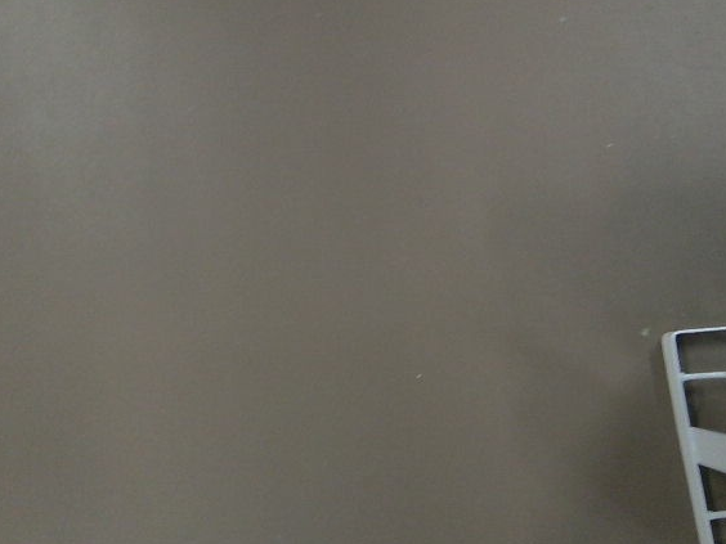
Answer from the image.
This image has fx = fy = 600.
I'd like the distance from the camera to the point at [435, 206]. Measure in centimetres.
approximately 38.4 centimetres
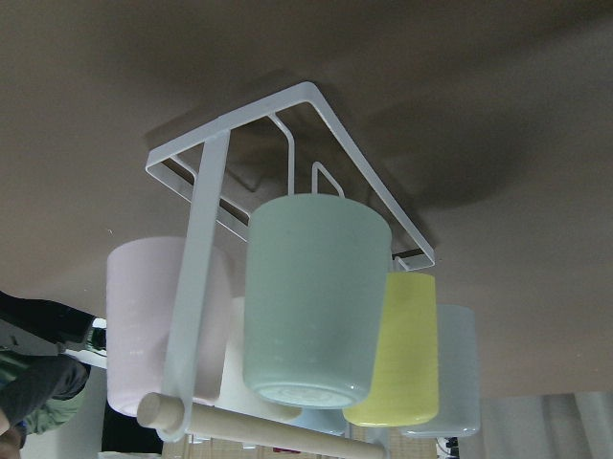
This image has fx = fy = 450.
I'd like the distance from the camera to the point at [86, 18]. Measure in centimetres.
approximately 22.2 centimetres
